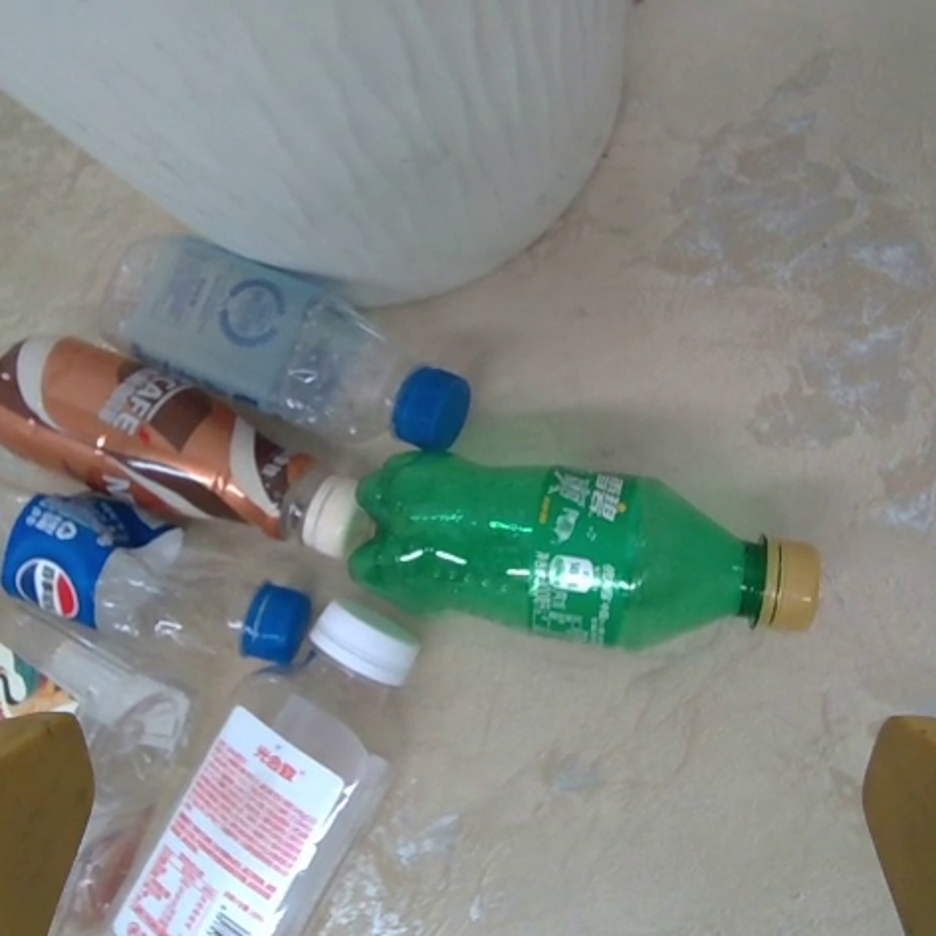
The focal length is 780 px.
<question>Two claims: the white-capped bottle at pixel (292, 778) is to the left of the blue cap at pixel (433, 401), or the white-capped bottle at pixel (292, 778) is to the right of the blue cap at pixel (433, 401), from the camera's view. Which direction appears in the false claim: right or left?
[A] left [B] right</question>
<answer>B</answer>
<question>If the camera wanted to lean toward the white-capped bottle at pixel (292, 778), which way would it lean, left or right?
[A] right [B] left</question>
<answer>B</answer>
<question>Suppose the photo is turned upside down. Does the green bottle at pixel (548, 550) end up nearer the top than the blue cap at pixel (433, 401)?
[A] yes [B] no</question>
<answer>A</answer>
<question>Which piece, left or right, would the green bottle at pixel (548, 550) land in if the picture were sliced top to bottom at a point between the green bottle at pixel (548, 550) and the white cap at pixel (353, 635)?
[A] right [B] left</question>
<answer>A</answer>
